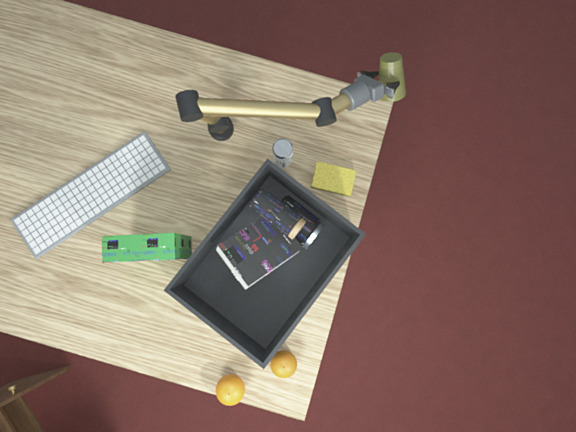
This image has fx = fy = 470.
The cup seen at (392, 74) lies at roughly 1.2 m from the camera.
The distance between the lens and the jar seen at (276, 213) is 1.1 m.
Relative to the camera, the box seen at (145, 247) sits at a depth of 1.1 m.
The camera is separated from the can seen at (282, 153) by 1.2 m.
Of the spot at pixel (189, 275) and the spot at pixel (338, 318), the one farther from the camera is the spot at pixel (338, 318).
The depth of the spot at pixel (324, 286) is 1.1 m.
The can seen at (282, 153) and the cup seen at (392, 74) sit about 0.3 m from each other.
